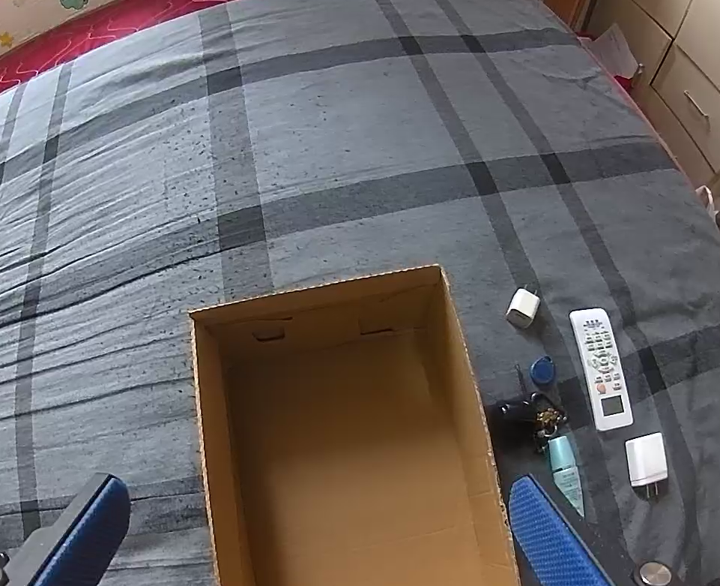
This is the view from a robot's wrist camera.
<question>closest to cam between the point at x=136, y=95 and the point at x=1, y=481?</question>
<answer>the point at x=1, y=481</answer>
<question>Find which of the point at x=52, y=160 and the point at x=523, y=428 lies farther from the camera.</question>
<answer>the point at x=52, y=160</answer>
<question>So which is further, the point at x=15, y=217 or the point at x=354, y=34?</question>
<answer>the point at x=354, y=34</answer>
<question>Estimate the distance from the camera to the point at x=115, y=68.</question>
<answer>68.5 centimetres</answer>
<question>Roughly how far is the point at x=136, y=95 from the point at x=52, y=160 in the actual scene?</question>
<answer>17.6 centimetres</answer>
